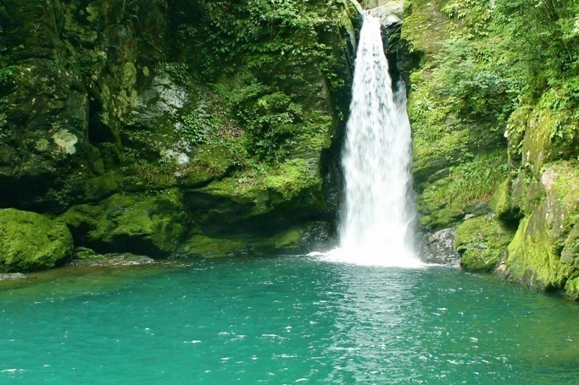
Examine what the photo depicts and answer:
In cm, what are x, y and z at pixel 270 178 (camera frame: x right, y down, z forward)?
(-60, -43, 1883)

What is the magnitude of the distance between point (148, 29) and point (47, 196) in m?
6.60

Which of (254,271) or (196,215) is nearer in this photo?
(254,271)

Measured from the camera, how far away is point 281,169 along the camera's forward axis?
63.2ft

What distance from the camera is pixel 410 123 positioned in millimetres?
19658

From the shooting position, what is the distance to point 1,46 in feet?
52.7

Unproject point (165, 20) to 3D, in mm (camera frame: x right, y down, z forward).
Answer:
(-4085, -5659, 20734)

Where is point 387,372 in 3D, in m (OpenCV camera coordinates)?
(1.19, 2.21, 7.88)

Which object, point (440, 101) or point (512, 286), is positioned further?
point (440, 101)

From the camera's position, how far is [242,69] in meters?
20.8

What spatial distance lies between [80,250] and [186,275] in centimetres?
384

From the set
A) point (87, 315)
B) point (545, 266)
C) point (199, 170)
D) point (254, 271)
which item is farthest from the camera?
point (199, 170)

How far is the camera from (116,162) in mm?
18426

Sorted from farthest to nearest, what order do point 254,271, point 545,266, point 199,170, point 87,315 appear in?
point 199,170
point 254,271
point 545,266
point 87,315

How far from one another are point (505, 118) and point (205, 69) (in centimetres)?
939

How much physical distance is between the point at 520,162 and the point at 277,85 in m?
8.17

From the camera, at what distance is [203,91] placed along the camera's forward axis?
2051 cm

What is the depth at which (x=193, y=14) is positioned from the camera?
21.3 metres

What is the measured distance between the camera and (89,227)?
17258 mm

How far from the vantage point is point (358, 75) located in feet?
70.4

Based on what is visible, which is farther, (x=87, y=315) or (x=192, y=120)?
(x=192, y=120)

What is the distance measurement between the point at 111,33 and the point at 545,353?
1520cm

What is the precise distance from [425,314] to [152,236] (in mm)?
9005
